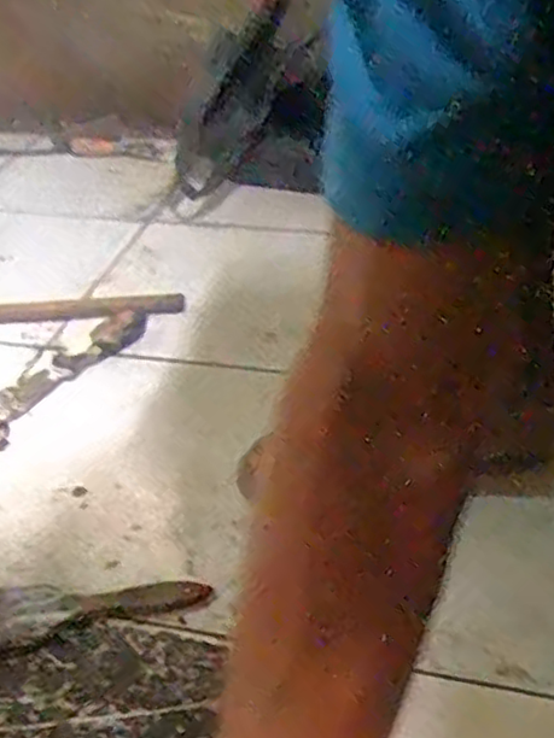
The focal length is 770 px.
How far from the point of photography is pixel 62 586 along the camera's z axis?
1.766 ft

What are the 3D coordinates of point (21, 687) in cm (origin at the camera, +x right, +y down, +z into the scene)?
(-16.2, 20.1, 47.1)

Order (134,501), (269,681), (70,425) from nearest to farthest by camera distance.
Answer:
(269,681) → (134,501) → (70,425)

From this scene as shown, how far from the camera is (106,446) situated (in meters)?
0.662

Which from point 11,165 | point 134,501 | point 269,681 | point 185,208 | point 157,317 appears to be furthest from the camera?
point 11,165

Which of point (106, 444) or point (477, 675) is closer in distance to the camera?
point (477, 675)

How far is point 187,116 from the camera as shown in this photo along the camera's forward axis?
1.031m

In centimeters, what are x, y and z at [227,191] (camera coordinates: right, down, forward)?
(-6.8, -23.9, 106.3)

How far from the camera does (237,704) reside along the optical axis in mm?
459

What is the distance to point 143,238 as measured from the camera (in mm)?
979

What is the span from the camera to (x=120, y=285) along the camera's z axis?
883 millimetres

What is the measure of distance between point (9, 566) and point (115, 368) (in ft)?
0.831

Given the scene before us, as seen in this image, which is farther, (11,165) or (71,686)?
(11,165)

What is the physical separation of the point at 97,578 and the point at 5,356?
378 millimetres

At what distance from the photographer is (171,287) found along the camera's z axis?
87.5cm

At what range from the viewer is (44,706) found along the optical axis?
46.3 cm

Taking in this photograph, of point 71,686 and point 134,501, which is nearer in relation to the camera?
point 71,686

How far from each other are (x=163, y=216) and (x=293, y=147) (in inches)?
7.91

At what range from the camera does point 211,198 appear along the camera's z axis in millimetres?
1048

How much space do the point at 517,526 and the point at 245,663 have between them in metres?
0.232

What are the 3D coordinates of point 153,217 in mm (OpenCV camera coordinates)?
(-164, -200, 1039)

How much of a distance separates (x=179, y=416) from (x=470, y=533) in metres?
0.282

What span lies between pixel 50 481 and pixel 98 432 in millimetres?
73
